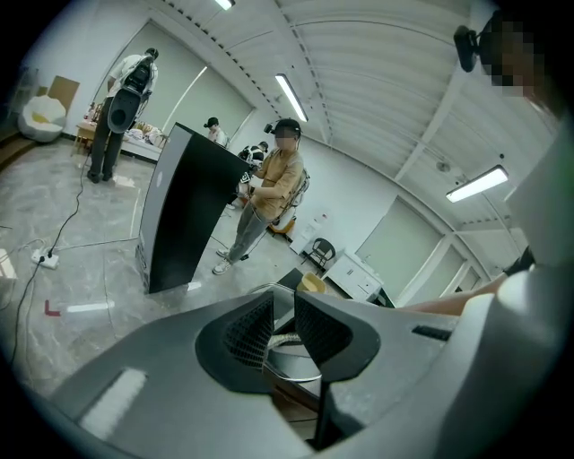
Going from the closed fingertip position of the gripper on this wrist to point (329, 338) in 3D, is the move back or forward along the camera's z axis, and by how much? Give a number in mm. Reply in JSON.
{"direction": "back", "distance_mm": 44}

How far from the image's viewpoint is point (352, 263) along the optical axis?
8.579 ft

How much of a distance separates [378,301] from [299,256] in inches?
104.82

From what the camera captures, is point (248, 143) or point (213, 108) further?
point (248, 143)

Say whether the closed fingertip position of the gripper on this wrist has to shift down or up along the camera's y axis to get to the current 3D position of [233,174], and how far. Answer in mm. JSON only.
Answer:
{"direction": "up", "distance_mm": 342}

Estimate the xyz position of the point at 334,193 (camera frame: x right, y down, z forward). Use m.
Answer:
(1.273, -0.852, 3.284)

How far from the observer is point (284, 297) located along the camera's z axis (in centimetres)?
44.8

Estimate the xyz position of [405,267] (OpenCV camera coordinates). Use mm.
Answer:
(2902, 994, 2542)

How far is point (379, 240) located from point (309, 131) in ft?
11.703

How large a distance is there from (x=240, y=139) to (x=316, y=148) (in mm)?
2268

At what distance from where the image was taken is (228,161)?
2.028ft

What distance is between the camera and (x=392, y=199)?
272.9 cm

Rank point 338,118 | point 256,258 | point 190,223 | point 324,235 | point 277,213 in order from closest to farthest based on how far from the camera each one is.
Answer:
1. point 190,223
2. point 277,213
3. point 256,258
4. point 338,118
5. point 324,235

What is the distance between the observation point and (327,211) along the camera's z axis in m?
3.336

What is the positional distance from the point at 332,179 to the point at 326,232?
4.570ft

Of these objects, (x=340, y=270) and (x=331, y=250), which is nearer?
(x=340, y=270)

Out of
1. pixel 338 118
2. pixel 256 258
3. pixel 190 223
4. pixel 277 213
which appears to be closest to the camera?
pixel 190 223

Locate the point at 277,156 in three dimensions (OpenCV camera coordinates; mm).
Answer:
(-67, -622, 1119)

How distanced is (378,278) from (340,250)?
1.094 meters

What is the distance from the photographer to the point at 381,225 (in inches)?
111.82

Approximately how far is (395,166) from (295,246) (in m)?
2.996

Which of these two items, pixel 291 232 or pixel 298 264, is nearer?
pixel 298 264

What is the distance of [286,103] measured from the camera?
9.209ft

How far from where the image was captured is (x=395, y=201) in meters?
2.717

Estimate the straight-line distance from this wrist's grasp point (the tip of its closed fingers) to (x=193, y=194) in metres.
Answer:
0.684

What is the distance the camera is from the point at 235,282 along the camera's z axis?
1.353 metres

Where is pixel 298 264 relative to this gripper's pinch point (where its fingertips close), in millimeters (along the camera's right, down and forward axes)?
(266, 737, 2656)
